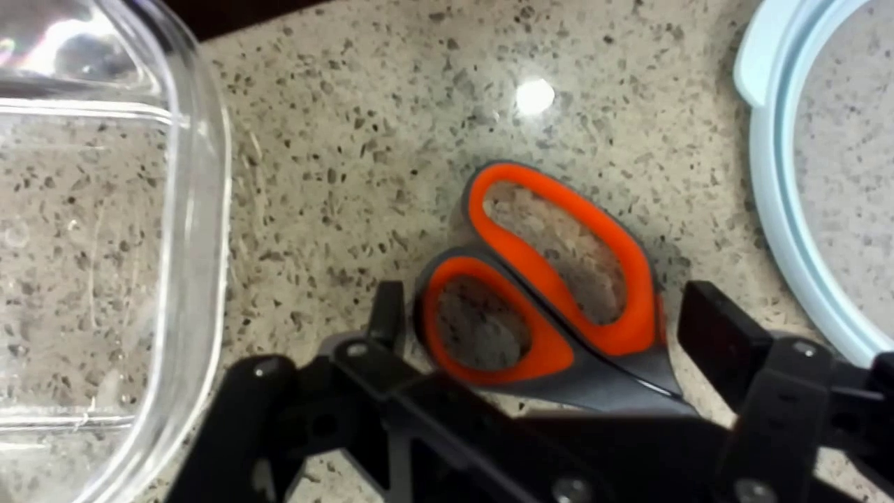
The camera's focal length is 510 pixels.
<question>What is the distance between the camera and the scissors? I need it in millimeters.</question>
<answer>Approximately 162 mm</answer>
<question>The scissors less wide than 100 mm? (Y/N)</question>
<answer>Y</answer>
